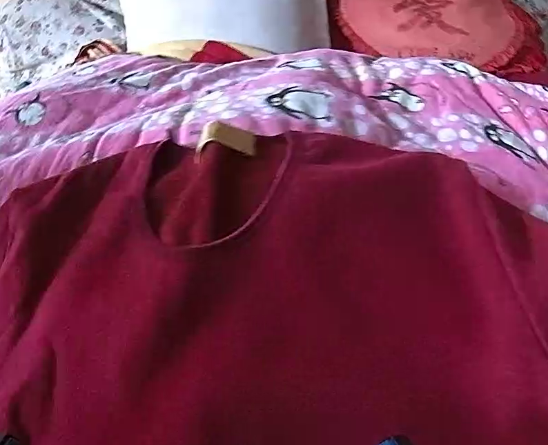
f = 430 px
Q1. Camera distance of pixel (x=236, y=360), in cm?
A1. 17.7 cm

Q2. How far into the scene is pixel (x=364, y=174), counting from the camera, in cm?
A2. 22.7 cm

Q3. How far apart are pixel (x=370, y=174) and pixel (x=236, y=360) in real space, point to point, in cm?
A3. 12.2 cm

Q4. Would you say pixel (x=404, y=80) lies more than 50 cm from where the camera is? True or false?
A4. false

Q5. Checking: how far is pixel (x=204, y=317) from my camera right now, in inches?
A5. 7.6 in

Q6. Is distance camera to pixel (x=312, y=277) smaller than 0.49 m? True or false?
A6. true

